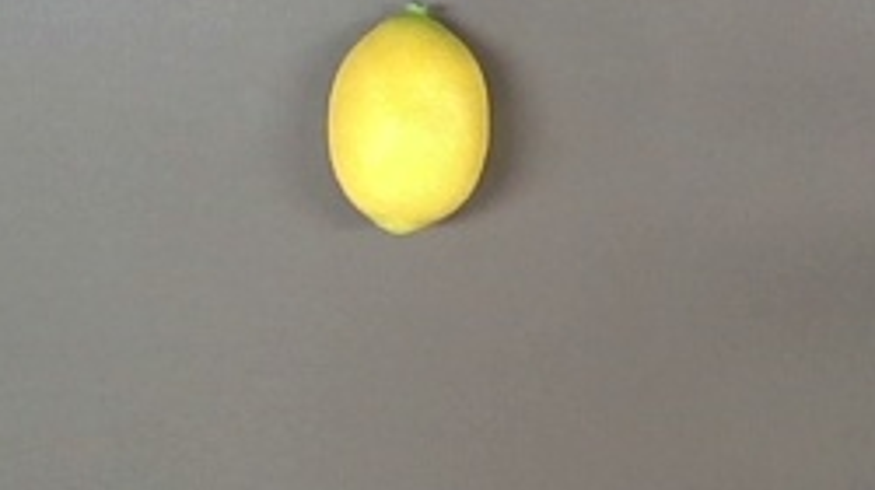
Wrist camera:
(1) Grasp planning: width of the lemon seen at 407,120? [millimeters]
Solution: 60 mm
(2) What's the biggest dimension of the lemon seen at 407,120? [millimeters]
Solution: 87 mm
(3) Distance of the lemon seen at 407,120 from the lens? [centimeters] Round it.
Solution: 51 cm
